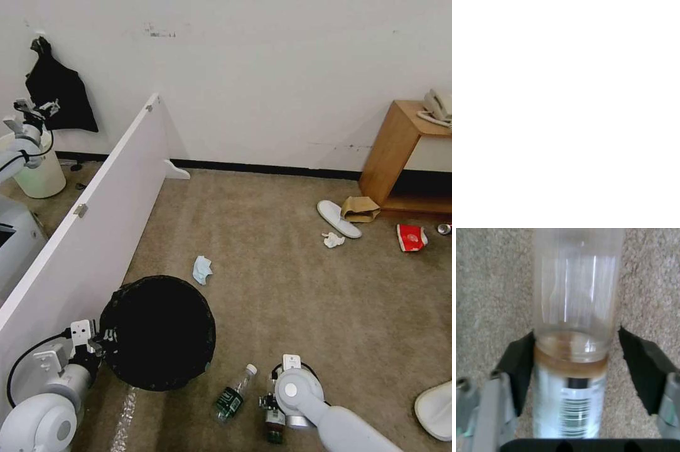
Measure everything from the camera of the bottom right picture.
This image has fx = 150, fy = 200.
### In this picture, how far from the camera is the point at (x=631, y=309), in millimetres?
Its depth is about 133 millimetres.

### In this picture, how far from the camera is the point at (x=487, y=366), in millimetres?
Its depth is about 140 millimetres.

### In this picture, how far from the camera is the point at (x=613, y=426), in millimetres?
Its depth is about 163 millimetres.

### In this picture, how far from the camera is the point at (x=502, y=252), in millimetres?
Its depth is about 117 millimetres.

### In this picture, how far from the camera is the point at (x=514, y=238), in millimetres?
Its depth is about 115 millimetres.

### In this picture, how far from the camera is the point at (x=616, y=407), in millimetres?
Its depth is about 157 millimetres.

